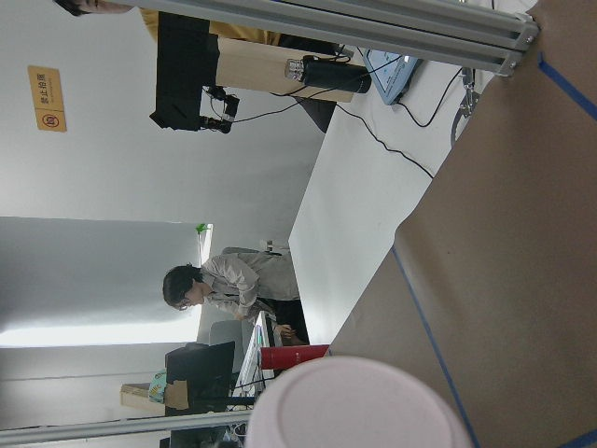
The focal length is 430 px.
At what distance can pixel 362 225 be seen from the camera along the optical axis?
3.828 ft

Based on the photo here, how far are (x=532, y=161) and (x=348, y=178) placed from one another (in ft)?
2.523

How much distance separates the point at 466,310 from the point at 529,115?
0.273m

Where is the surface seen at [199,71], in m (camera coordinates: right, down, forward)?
(-0.262, -0.394, 1.124)

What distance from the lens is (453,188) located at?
0.646 meters

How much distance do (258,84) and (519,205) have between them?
83.5cm

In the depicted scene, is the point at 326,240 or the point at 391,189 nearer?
the point at 391,189

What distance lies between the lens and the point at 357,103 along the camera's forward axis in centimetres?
122.4

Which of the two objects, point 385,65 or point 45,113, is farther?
point 45,113

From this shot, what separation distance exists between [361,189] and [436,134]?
0.343 m

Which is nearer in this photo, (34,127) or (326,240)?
(326,240)

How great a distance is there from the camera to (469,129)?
24.22 inches

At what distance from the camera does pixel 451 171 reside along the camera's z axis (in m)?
0.650

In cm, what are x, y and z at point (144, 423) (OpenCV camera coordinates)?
(-43.6, 56.2, 120.7)

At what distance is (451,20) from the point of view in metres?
0.471

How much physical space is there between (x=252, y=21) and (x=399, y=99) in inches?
25.36

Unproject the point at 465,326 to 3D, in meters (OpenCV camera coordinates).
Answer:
(0.235, 0.147, 0.610)

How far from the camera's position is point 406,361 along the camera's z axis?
2.471 ft

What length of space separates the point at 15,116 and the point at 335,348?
2408 millimetres

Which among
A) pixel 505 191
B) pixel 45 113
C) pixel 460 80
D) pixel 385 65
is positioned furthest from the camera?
pixel 45 113

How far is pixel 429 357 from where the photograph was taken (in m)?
0.689

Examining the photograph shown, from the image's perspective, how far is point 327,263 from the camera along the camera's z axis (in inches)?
54.66

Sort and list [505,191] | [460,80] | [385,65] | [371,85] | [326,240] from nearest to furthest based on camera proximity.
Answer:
[505,191]
[460,80]
[385,65]
[371,85]
[326,240]
